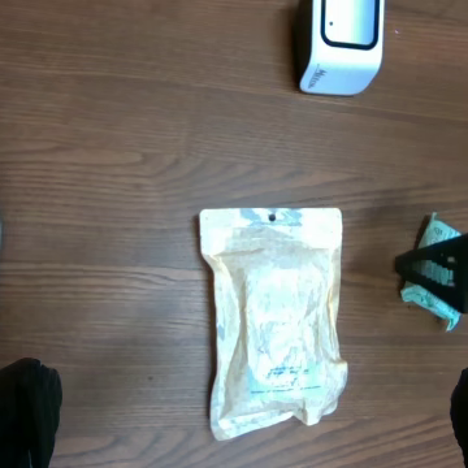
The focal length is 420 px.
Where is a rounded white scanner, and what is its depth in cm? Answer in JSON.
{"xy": [337, 30], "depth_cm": 46.8}
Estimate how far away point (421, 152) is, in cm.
55.4
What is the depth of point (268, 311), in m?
0.432
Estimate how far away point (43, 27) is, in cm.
45.2
